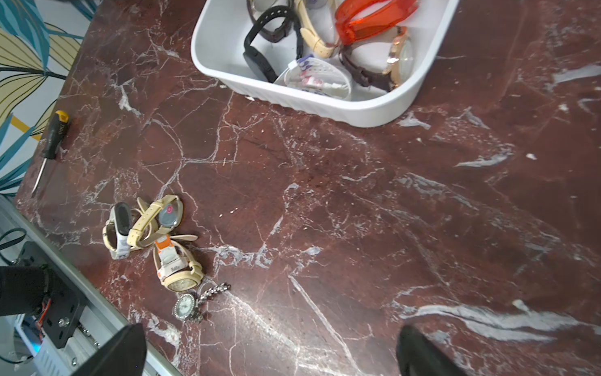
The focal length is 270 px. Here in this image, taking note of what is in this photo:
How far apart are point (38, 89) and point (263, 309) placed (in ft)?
2.19

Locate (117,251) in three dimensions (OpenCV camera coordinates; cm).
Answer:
(-22.5, 7.3, 31.1)

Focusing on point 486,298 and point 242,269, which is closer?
point 486,298

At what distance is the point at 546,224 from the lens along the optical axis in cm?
21.8

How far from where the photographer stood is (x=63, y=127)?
1.475 feet

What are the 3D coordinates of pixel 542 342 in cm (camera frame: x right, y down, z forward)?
(15.7, 9.4, 20.6)

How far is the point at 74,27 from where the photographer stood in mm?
553

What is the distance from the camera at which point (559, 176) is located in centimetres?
22.1

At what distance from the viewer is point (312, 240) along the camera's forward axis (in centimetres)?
26.9

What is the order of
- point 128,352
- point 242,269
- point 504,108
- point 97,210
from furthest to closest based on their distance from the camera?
1. point 97,210
2. point 242,269
3. point 504,108
4. point 128,352

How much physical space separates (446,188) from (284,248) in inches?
5.91

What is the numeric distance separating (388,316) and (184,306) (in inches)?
8.14

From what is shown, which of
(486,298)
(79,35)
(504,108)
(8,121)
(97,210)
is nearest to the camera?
(486,298)

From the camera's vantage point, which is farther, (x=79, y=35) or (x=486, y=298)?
(x=79, y=35)

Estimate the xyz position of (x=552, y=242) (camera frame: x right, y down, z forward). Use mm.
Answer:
(171, 35, 215)

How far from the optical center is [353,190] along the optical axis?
26.6 centimetres

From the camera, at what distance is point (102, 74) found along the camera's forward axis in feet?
1.51

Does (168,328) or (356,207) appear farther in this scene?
(168,328)

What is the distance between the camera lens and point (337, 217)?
265 millimetres

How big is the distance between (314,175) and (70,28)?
0.67m

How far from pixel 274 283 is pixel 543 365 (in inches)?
7.75

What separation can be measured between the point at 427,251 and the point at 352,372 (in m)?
0.11

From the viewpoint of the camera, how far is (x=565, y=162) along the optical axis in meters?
0.22
